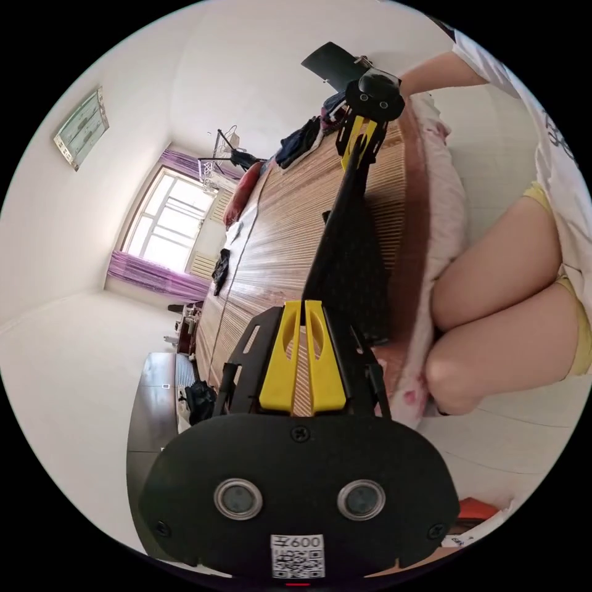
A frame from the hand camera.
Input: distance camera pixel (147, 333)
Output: It's 2.483 metres away.
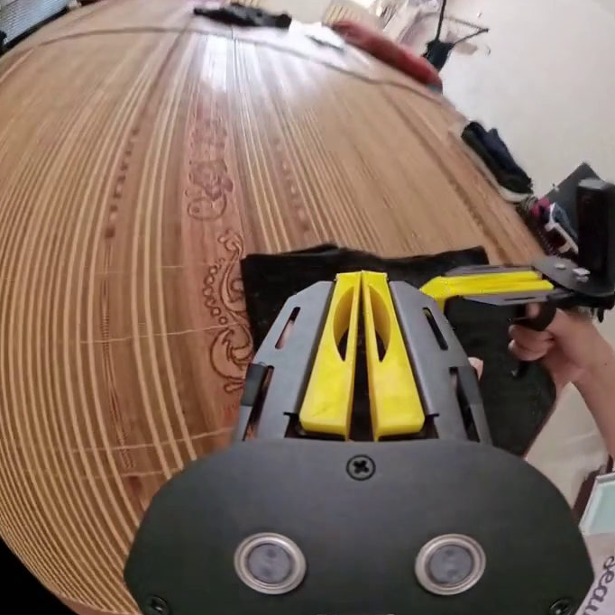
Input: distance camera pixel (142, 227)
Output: It's 0.239 metres away.
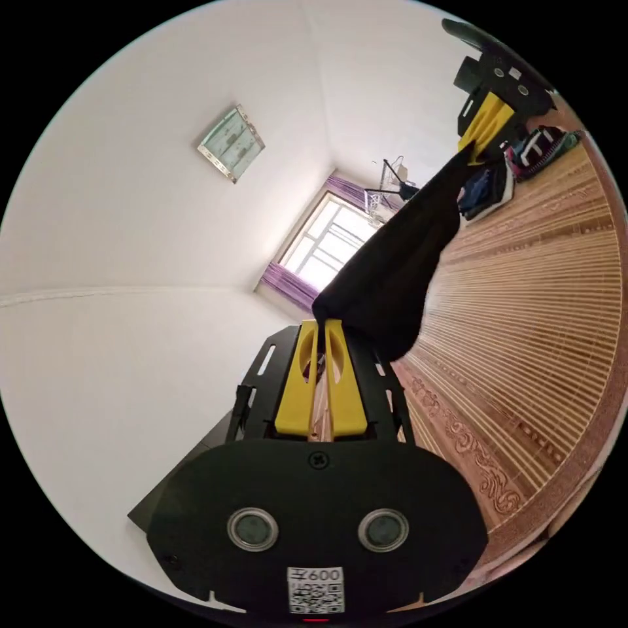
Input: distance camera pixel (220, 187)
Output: It's 2.254 metres away.
